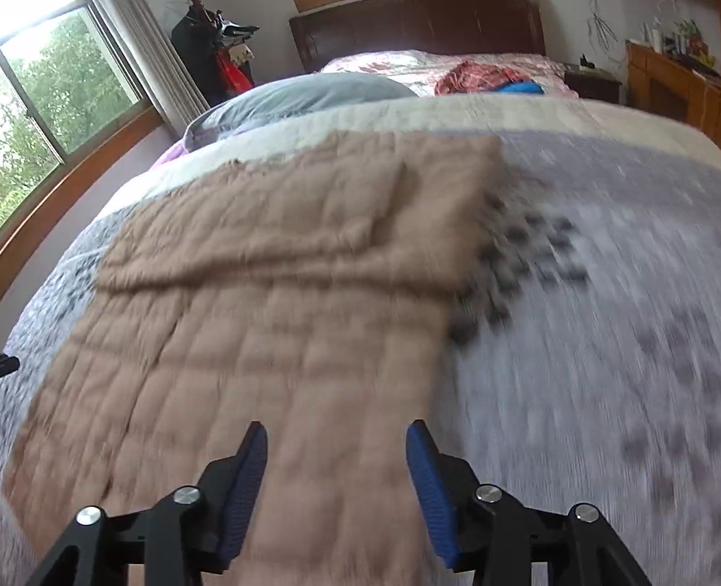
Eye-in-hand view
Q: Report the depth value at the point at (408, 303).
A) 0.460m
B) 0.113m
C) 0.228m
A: C) 0.228m
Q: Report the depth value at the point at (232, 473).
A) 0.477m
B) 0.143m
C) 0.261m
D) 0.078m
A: D) 0.078m
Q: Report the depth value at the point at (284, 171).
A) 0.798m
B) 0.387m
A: B) 0.387m
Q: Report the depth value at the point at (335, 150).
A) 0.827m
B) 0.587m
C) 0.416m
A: C) 0.416m
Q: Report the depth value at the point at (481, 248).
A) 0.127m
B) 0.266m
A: B) 0.266m
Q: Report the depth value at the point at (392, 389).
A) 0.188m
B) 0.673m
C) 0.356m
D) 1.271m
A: A) 0.188m
